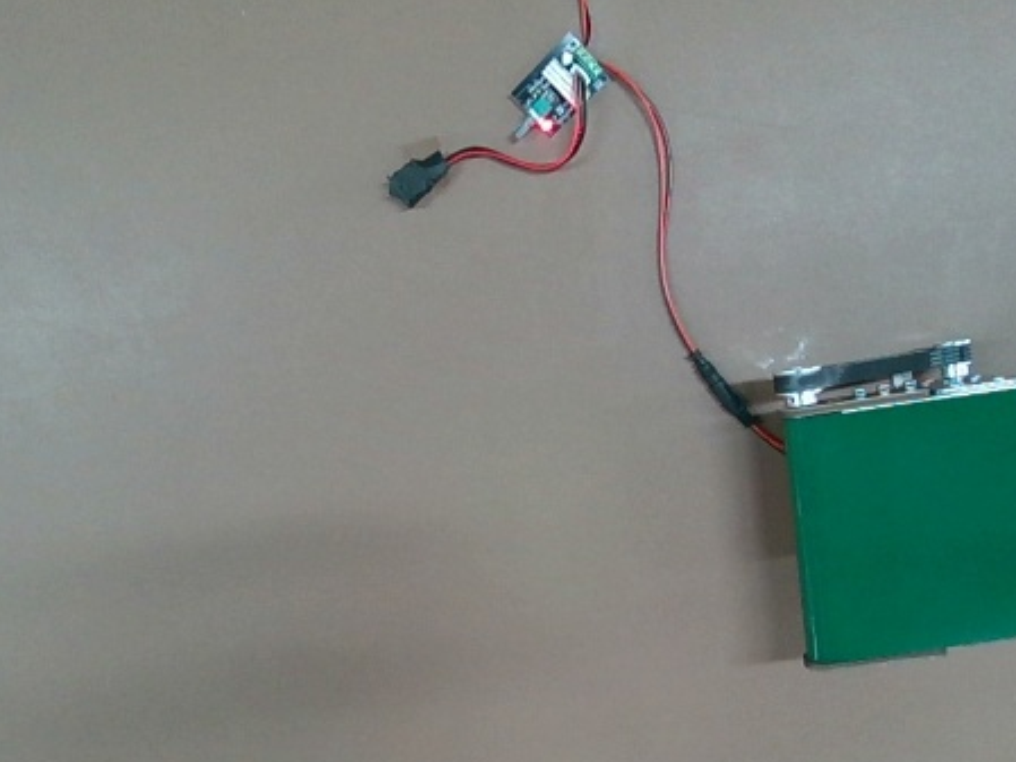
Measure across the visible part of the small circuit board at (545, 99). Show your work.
Actual size ≈ 6.1 cm
Edges: (516, 129), (591, 54)
Apparent size = √((591 − 516)² + (129 − 54)²) = 106 px
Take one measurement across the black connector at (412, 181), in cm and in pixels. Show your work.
Actual size ≈ 3.7 cm
Edges: (396, 198), (439, 155)
Apparent size = √((439 − 396)² + (198 − 155)²) = 61 px
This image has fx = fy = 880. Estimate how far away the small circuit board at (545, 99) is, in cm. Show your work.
Depth = focal length × actual size ÷ apparent size = 880 × 6.1 ÷ 106 = 50.6 cm
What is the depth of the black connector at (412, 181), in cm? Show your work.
Depth = focal length × actual size ÷ apparent size = 880 × 3.7 ÷ 61 = 53.4 cm
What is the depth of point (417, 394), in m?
0.566
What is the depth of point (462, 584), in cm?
58.8
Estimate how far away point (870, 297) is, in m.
0.546
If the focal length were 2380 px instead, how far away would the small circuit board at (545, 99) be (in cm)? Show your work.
Depth = focal length × actual size ÷ apparent size = 2380 × 6.1 ÷ 106 = 137.0 cm
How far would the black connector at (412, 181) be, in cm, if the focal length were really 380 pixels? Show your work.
Depth = focal length × actual size ÷ apparent size = 380 × 3.7 ÷ 61 = 23.0 cm
